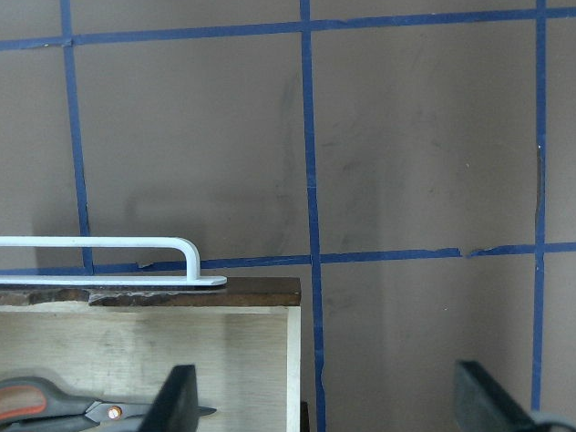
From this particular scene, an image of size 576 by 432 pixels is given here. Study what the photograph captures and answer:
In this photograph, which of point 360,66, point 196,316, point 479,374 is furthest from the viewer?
point 360,66

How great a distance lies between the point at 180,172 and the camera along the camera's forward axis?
0.446 m

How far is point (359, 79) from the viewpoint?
16.96 inches

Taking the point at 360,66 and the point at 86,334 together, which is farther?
the point at 360,66

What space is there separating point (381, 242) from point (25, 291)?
0.323 metres

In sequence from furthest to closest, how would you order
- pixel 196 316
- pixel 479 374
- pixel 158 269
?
1. pixel 158 269
2. pixel 196 316
3. pixel 479 374

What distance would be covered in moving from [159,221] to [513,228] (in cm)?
37.8

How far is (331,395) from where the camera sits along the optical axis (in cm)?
47.0

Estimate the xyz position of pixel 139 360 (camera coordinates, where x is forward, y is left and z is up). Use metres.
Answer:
(0.348, 0.122, -0.119)

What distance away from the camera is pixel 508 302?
0.454m

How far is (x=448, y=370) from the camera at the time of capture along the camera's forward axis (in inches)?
18.27

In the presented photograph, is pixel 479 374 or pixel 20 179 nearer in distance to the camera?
pixel 479 374

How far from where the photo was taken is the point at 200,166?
1.459 feet

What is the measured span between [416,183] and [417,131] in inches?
2.12

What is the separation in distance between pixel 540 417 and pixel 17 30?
703 millimetres

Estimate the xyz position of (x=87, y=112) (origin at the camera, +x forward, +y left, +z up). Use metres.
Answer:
(0.441, 0.210, 0.108)

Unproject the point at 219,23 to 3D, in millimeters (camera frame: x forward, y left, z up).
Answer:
(427, 70, 196)

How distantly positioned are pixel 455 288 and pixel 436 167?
0.133m

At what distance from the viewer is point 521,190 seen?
17.33 inches

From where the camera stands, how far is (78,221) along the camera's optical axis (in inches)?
17.91

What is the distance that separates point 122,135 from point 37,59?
11.5cm

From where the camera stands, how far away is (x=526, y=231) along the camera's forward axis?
445 millimetres

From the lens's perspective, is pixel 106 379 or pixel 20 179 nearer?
pixel 106 379
